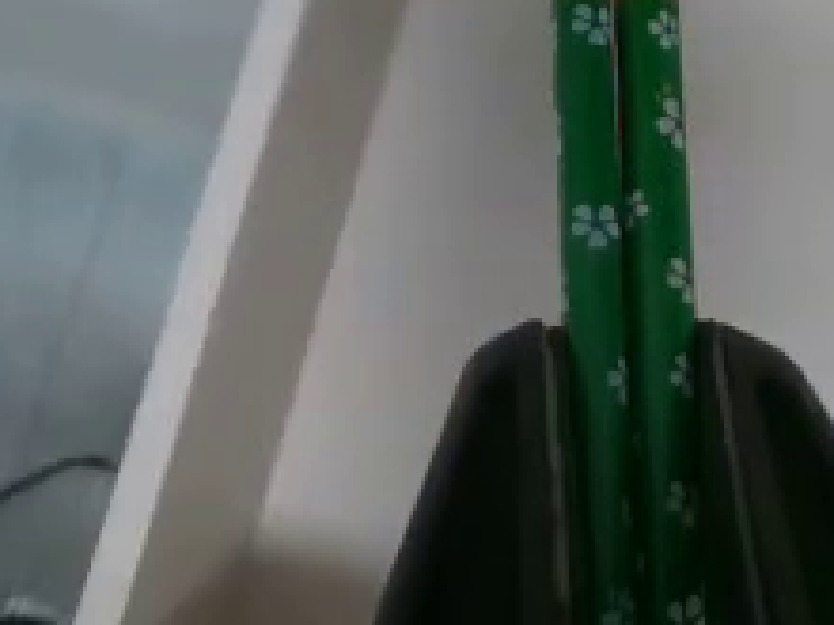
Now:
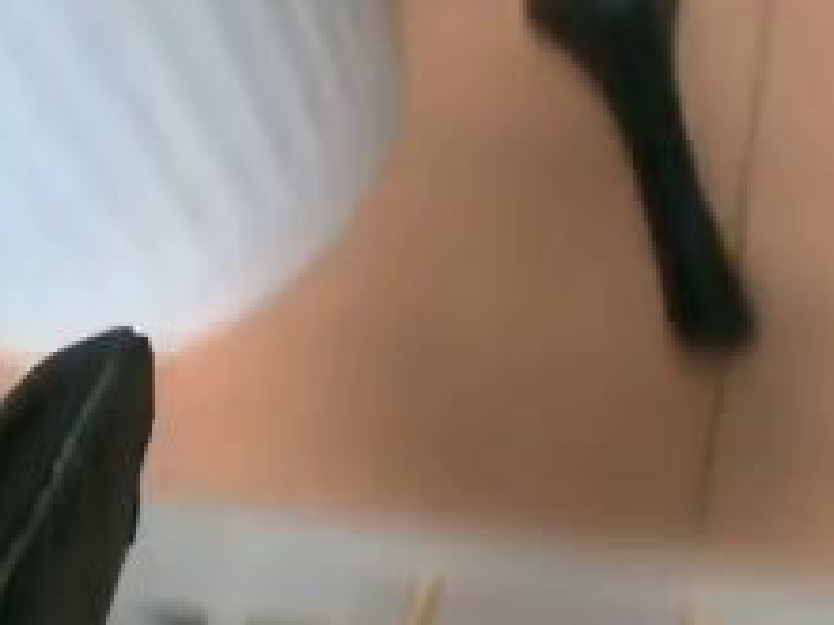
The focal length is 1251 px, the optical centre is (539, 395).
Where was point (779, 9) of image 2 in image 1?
out of view
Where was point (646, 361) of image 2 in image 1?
out of view
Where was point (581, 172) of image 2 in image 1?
out of view
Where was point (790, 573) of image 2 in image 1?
out of view
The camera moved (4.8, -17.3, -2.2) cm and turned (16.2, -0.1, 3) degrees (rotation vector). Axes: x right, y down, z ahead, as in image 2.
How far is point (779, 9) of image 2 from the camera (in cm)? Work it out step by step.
Match in image 1: out of view, so can't triangulate
Depth ~ 38.4 cm
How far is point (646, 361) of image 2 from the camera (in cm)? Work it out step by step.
Match in image 1: out of view, so can't triangulate
Depth ~ 33.0 cm
